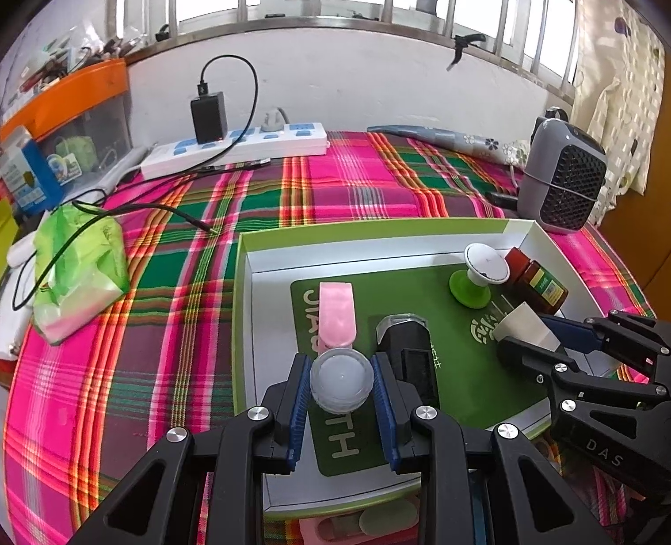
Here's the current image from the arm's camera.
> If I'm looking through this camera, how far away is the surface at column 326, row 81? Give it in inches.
I'd say 17.6 inches.
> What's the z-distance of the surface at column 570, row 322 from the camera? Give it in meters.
That's 0.126 meters.
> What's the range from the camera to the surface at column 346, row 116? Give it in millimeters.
Roughly 506 millimeters from the viewpoint.
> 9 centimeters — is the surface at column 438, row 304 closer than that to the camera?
Nope
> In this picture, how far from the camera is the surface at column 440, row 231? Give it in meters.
0.185 meters from the camera.
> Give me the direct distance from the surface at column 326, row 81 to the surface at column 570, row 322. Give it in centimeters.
That's roughly 55.0 centimeters.
